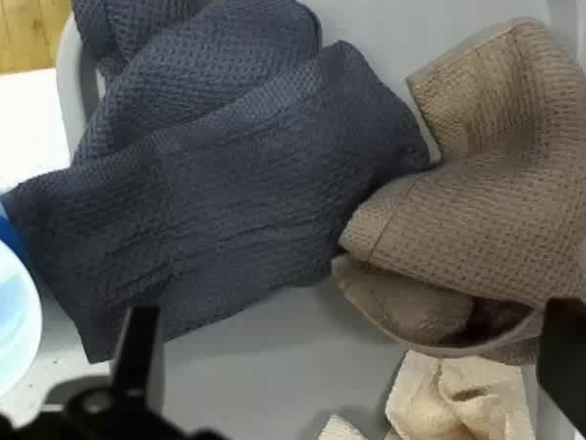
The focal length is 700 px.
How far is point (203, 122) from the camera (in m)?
0.362
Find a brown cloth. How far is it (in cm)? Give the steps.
Position in the image: (471, 241)
Opposite edges: (429, 355), (561, 48)
Apparent size = √((561 − 429)² + (355 − 48)²) = 334 px
True size ≈ 17.8 cm
Depth = focal length × true size ÷ apparent size = 700 × 17.8 ÷ 334 = 37.3 cm
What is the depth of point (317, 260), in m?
0.377
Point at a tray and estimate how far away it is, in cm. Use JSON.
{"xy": [293, 363], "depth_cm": 45.3}
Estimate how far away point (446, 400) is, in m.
0.463
